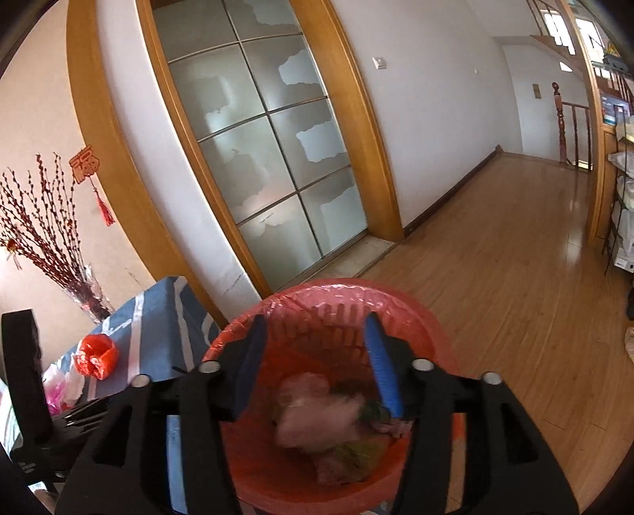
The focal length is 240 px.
(1) Give me the depth of the surface at (457,88).
A. 0.16 m
B. 1.64 m
C. 0.76 m
D. 0.35 m
Solution: B
(2) Of the surface at (348,146) and the surface at (258,292), which sits deeper in the scene?
A. the surface at (348,146)
B. the surface at (258,292)
Solution: A
(3) From the camera's viewpoint, is the surface at (261,285) closer in than the surface at (478,174)?
A. Yes
B. No
Solution: A
(4) From the camera, how far is the surface at (396,240)?
A. 0.21 m
B. 0.83 m
C. 0.42 m
D. 1.63 m
Solution: D
